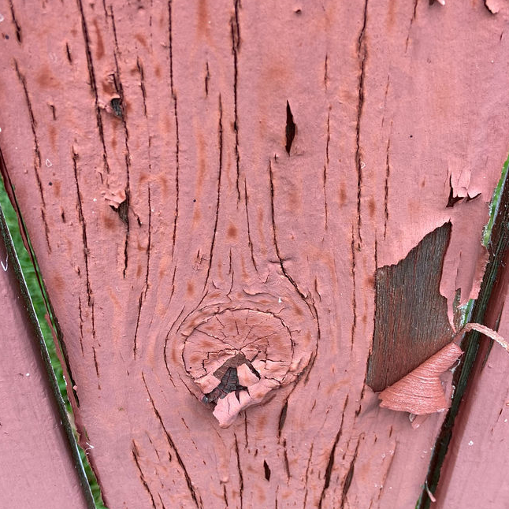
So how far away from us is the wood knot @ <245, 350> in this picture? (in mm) 201 millimeters
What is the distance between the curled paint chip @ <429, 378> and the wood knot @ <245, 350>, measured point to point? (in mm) 52 millimeters
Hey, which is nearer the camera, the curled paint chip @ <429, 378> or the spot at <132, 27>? the spot at <132, 27>
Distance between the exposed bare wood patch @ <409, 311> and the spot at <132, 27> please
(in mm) 101 millimeters
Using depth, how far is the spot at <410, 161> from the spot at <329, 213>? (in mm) 22 millimeters
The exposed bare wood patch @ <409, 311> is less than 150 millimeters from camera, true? no
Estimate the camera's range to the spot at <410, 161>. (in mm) 177 millimeters
